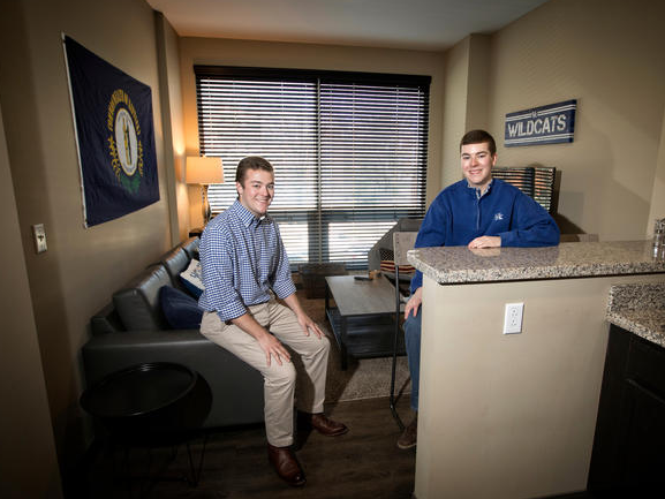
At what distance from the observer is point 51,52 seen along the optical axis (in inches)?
81.3

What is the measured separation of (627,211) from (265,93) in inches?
157

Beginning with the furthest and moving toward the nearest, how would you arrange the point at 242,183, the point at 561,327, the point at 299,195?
the point at 299,195 → the point at 242,183 → the point at 561,327

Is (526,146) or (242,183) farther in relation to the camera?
(526,146)

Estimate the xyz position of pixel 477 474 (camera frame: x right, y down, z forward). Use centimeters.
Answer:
(57, 88, 158)

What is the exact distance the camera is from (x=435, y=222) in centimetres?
206

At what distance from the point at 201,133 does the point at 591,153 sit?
4092 millimetres

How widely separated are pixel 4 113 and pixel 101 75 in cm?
105

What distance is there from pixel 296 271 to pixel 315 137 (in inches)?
66.9

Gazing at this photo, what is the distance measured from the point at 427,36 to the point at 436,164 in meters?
1.52

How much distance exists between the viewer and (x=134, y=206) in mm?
3109

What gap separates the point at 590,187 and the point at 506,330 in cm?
210

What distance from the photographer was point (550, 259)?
1.51m

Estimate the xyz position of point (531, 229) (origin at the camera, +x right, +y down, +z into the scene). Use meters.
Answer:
(0.89, -0.09, 1.79)

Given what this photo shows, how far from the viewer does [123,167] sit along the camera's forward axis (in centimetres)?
291

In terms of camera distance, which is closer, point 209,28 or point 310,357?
point 310,357

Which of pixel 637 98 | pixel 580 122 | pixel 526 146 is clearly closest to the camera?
pixel 637 98

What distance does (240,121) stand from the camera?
16.7ft

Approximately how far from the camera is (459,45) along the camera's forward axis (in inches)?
184

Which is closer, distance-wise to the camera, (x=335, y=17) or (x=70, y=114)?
(x=70, y=114)

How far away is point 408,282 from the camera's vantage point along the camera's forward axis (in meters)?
4.09

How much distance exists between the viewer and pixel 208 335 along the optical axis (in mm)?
2080

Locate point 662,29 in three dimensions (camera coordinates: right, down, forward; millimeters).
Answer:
(1948, -1301, 2351)
